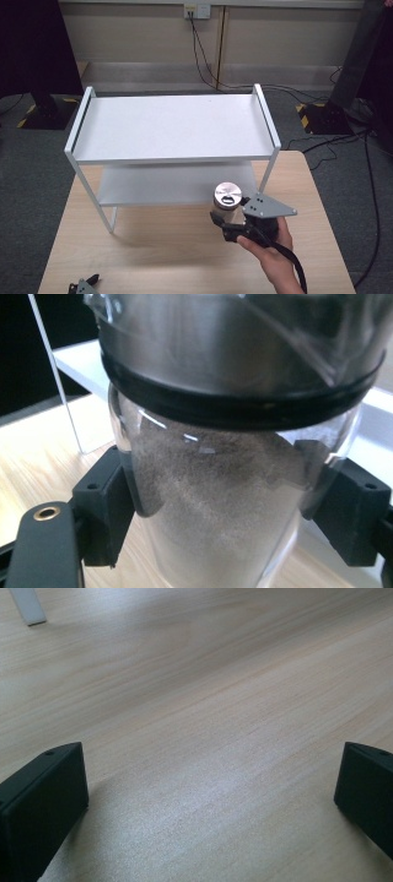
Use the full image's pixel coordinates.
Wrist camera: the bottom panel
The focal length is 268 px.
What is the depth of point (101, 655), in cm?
19.7
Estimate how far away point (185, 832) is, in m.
0.116
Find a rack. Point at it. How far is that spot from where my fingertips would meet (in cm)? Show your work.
Where the fingertips would meet: pixel (206, 752), depth ~ 11.4 cm
Rack: pixel (28, 606), depth ~ 21.6 cm
Ahead = object depth - fingertip depth = 21.6 - 11.4 = 10.2 cm
Right of the fingertips ~ -13.6 cm
Down from the fingertips ~ -11.3 cm
Straight-line distance = sqrt(ahead**2 + right**2 + down**2) = sqrt(10.2**2 + (-13.6)**2 + (-11.3)**2) = 20.4 cm
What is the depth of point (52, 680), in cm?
17.9
